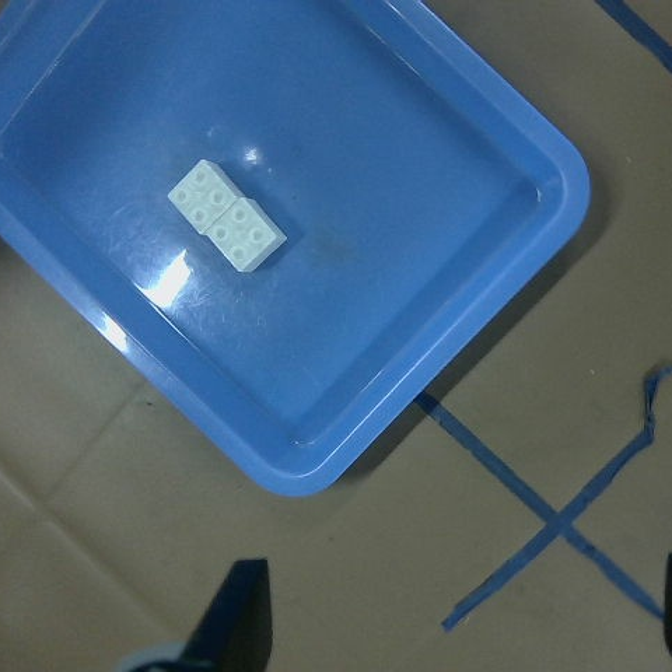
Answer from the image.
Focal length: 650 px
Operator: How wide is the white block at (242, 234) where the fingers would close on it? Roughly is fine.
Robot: About 34 millimetres
